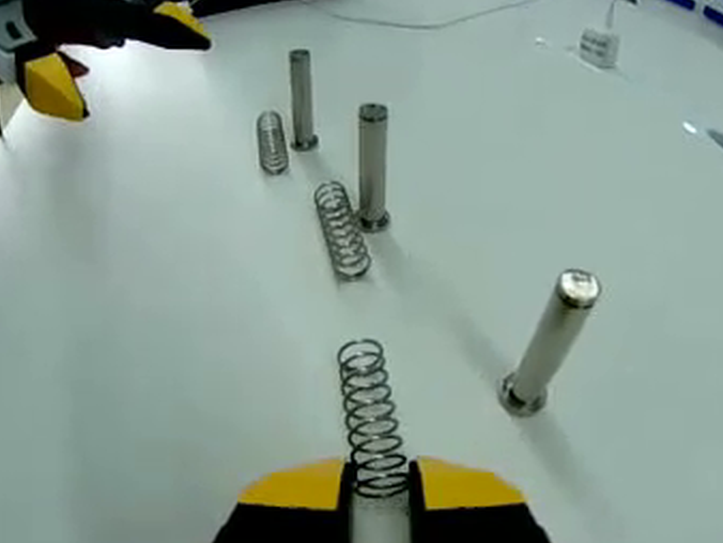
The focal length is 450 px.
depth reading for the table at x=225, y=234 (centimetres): 20
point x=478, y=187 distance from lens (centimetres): 23
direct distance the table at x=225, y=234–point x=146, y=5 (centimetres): 17
